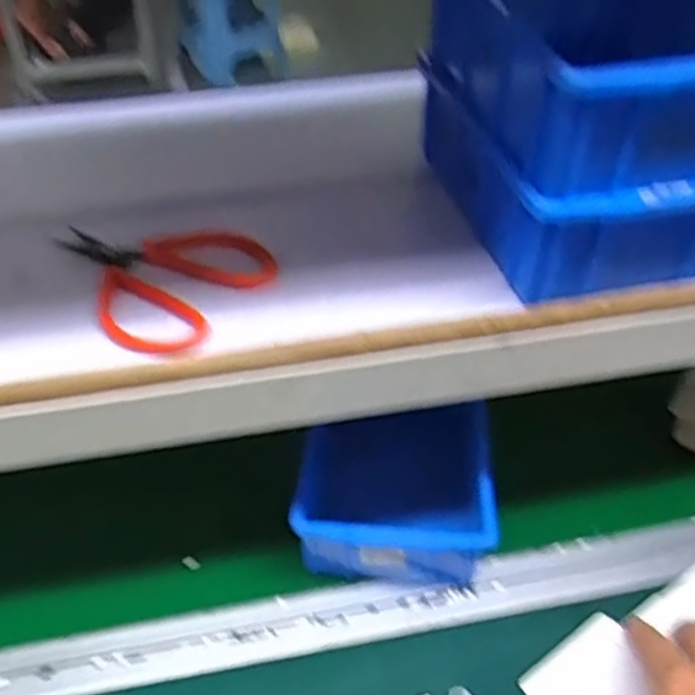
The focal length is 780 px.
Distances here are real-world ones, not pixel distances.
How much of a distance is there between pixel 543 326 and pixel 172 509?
0.35 meters

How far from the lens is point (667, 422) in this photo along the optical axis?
63.8 centimetres

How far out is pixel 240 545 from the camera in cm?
62.4

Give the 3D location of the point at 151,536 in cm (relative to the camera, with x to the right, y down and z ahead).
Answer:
(-16.3, 15.7, 63.1)

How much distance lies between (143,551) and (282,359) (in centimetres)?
31.8

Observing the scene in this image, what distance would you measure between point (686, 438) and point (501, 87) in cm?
36.6

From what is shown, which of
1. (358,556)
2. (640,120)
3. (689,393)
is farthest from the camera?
(689,393)

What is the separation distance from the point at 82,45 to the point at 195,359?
101.75 inches

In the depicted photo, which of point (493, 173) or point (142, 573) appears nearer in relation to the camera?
point (493, 173)

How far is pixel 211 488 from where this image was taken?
622mm

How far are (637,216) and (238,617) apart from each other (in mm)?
353

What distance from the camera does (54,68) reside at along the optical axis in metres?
2.68

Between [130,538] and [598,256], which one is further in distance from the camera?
[130,538]

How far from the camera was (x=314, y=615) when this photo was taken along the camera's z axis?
525mm

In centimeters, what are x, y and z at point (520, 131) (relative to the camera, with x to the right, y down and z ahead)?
(8.3, -10.3, 38.8)

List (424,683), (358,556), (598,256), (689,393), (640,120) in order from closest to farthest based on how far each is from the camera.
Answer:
(640,120), (598,256), (424,683), (358,556), (689,393)

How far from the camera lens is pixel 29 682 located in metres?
0.49

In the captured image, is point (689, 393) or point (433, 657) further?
point (689, 393)

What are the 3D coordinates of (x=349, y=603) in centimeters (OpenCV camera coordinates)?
(0.2, 17.9, 53.3)

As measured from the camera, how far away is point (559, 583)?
550mm

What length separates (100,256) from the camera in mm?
434

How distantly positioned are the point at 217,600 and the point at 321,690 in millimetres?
159

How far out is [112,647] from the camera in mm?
507
